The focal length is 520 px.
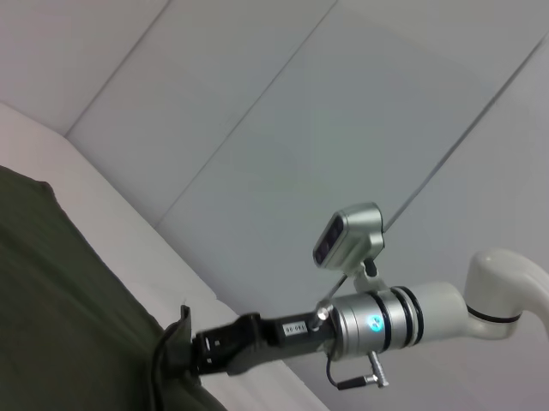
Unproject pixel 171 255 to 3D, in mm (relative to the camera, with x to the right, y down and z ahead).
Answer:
(-181, 87, 971)

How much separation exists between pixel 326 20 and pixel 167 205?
0.488m

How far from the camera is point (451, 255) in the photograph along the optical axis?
86.9cm

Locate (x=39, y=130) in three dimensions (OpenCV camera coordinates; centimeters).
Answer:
(-45.7, -15.6, 105.1)

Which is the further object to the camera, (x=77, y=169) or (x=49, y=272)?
(x=77, y=169)

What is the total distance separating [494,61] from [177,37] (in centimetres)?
64.6

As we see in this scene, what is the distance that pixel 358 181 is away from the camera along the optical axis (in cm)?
94.9

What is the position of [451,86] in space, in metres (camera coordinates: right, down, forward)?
(0.324, -0.218, 0.933)

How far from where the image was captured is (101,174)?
3.720 feet

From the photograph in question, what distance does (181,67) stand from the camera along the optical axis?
3.703 ft

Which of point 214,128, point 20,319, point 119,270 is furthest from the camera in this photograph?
point 214,128

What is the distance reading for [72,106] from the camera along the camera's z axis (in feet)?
3.762

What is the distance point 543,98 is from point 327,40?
40.3 cm

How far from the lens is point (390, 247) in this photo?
0.904 m

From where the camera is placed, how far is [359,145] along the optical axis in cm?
96.4

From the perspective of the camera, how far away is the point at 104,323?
518 millimetres

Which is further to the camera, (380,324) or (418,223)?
(418,223)

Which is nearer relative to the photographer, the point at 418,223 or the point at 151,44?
the point at 418,223

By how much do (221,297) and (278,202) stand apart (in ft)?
0.686

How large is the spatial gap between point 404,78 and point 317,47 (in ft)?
0.611

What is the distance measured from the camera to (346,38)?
1.021 m

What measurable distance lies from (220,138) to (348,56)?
29.7 cm

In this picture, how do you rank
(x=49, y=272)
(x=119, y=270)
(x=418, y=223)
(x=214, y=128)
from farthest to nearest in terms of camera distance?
(x=214, y=128) → (x=418, y=223) → (x=119, y=270) → (x=49, y=272)
